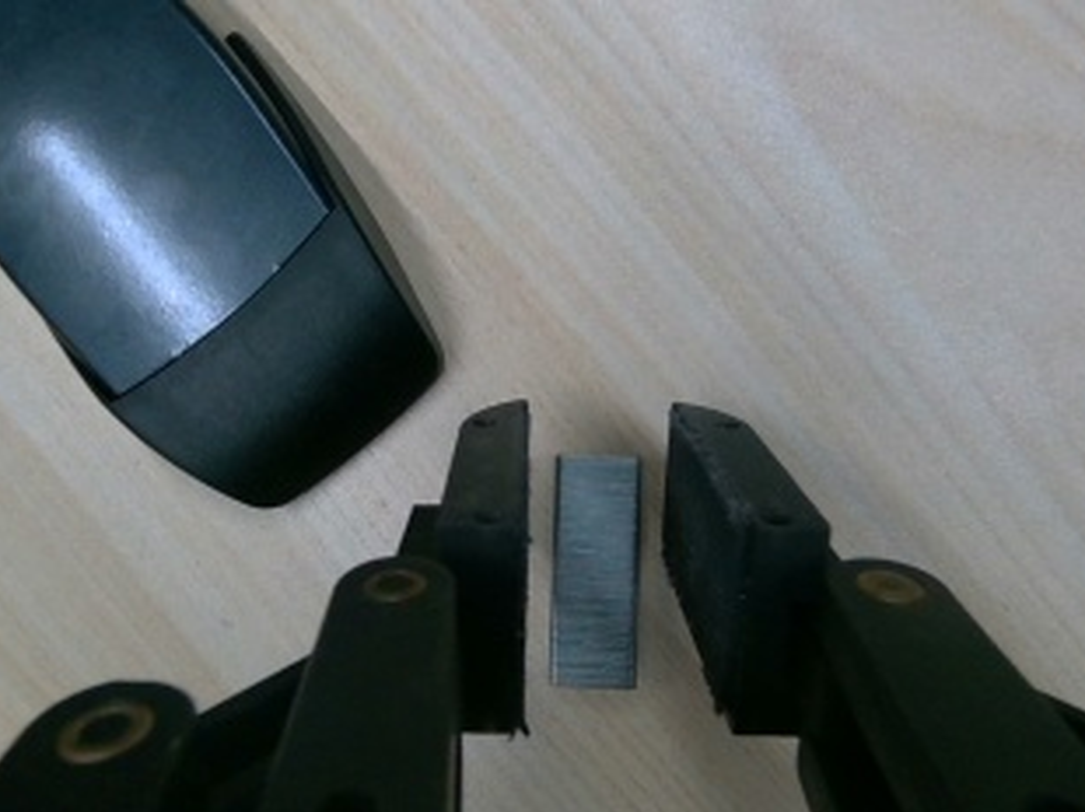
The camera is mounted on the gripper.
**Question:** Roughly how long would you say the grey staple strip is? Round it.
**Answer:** Maybe 1 inch.

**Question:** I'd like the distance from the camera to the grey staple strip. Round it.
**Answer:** About 4 inches.

